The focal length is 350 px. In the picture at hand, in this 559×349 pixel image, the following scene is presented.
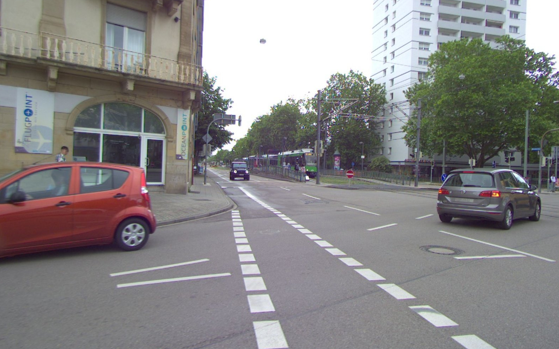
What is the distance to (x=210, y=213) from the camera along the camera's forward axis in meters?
10.6

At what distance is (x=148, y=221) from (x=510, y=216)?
33.7 ft

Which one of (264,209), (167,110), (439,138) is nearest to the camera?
(264,209)

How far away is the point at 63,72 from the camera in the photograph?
1285cm

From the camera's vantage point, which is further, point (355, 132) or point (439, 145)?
point (355, 132)

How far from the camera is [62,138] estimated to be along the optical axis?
1294 centimetres

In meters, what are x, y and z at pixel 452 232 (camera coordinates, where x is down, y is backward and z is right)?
(1.26, -7.97, 3.92)

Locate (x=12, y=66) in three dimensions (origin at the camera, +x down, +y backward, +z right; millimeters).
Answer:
(-3610, -11915, -9305)

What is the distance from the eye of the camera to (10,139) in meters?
12.0

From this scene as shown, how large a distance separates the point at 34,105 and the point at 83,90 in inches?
67.7

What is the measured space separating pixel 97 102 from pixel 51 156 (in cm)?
298

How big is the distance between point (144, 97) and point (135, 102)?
18.9 inches

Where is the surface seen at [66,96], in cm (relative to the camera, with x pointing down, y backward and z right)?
(-282, -1295, -804)

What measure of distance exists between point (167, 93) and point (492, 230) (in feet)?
42.9

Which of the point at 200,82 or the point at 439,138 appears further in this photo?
the point at 439,138

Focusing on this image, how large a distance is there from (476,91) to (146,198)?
166 feet

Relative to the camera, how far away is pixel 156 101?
15027mm

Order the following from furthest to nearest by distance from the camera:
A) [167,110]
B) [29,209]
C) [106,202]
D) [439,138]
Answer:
1. [439,138]
2. [167,110]
3. [106,202]
4. [29,209]

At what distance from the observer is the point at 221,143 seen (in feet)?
152

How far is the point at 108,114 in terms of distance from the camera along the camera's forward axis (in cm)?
1411

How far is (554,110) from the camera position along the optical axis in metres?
47.2

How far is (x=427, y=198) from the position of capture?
1632 cm

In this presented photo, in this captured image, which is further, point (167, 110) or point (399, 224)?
point (167, 110)
